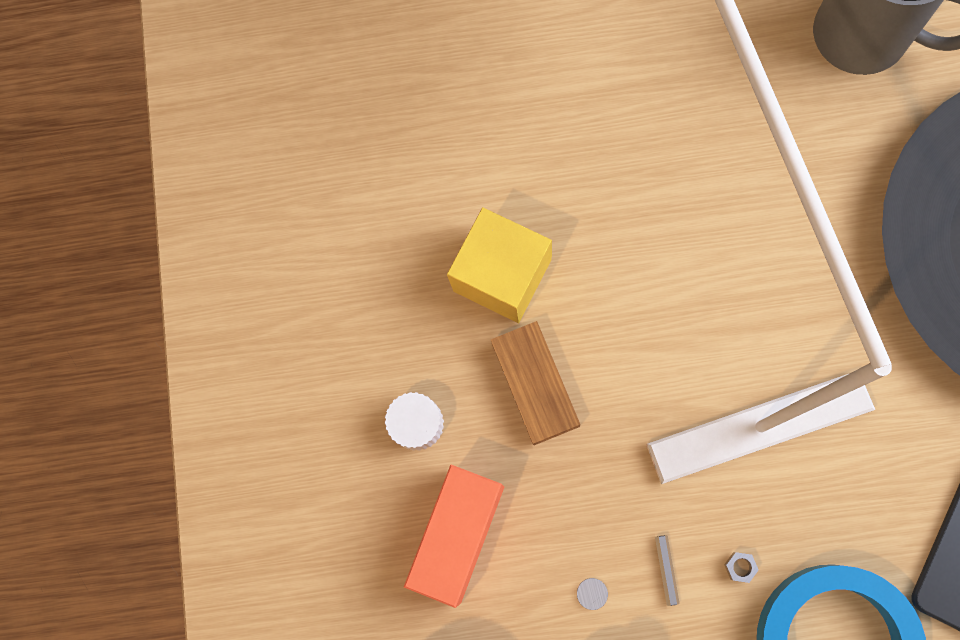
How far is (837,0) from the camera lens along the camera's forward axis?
74.2cm

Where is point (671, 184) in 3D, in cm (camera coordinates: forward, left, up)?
(79.0, -14.6, 10.3)

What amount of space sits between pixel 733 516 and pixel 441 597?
0.707ft

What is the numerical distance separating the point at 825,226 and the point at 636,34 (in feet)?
1.257

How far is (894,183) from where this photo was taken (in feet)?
2.472

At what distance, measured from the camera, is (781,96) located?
2.618 ft

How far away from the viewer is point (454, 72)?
2.689ft

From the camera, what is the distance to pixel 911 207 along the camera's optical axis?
757 millimetres

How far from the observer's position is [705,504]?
74.1 cm

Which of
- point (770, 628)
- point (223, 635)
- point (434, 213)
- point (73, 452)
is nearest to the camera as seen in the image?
point (770, 628)

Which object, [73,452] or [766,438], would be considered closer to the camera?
[766,438]

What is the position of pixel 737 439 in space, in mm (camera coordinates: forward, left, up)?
(737, -183, -85)

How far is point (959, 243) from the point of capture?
30.01 inches

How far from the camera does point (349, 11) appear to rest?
83.6 centimetres

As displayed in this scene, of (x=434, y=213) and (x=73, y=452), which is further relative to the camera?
(x=73, y=452)

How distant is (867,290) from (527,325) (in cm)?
25.2

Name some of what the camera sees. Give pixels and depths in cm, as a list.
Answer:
- coin [592, 594]: 73.2 cm
- block [535, 383]: 74.7 cm

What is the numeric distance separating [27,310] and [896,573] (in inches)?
53.79
